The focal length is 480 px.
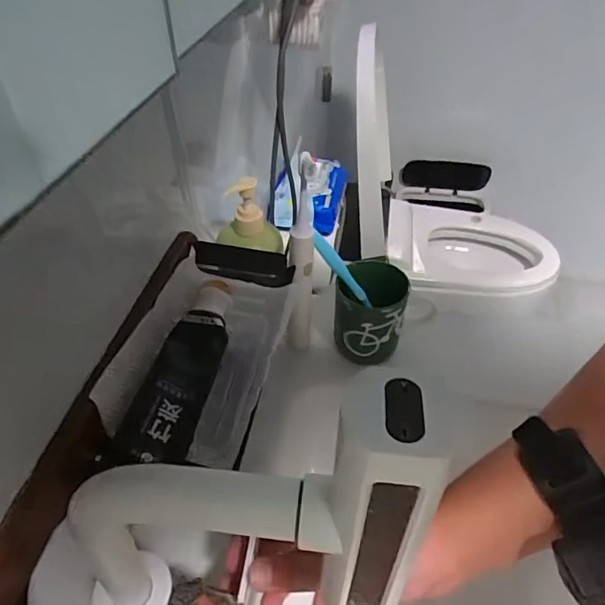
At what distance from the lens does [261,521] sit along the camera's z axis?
19.1 cm

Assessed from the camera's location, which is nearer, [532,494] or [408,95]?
[532,494]

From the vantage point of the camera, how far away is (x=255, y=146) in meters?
0.768

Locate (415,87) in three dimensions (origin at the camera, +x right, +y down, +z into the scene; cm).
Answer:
(30.6, -58.5, 131.4)

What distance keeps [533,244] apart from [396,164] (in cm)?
50.1

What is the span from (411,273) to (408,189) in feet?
1.771

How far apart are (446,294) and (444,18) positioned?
647 mm

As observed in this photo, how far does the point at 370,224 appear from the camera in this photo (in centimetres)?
176.9

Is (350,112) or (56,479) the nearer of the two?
(56,479)

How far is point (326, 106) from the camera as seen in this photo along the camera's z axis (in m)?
1.480

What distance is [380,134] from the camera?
145.3cm

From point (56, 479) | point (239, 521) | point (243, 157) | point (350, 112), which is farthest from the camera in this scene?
point (350, 112)

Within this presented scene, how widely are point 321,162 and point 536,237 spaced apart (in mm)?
811

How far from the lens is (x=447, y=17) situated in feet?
3.565

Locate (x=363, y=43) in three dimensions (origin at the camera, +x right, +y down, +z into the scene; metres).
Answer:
(0.144, -0.612, 1.144)

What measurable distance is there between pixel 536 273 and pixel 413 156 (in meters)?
0.561

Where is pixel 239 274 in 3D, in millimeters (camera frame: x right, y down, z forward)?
(-64, -29, 491)

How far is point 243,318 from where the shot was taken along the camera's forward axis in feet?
1.461

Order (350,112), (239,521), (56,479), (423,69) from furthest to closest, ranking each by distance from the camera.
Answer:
(350,112), (423,69), (56,479), (239,521)

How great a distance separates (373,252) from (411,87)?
0.684 metres

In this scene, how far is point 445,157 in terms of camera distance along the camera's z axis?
5.209ft

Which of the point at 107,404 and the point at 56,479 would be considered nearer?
the point at 56,479

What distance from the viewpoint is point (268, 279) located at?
1.592 feet
